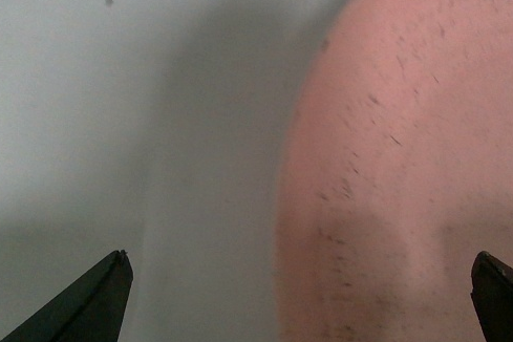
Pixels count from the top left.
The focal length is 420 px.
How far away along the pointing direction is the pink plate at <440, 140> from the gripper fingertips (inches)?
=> 1.6 inches ahead.
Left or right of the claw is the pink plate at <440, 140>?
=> Right for the pink plate at <440, 140>.
